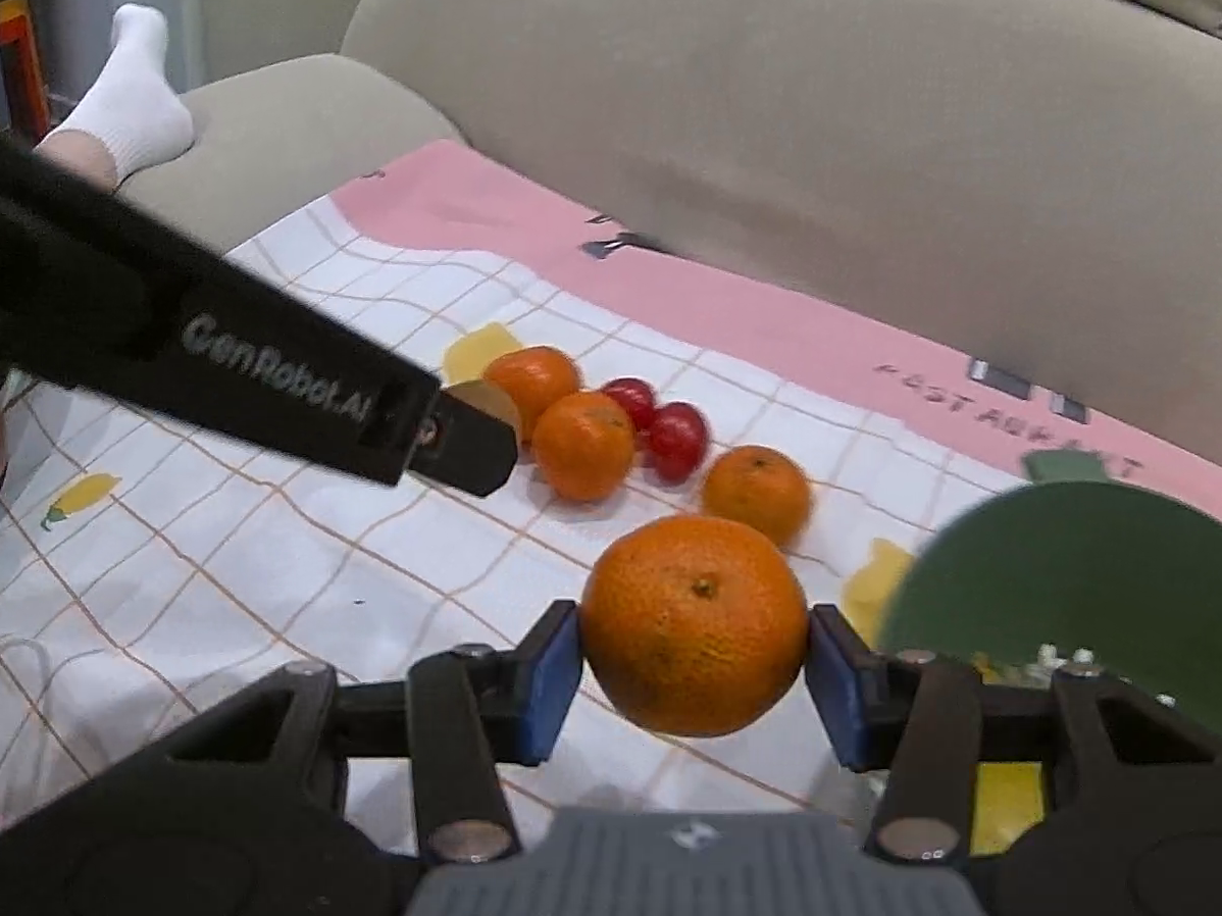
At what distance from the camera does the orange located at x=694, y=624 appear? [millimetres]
126 mm.

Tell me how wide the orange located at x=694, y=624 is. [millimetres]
Something like 40 mm.

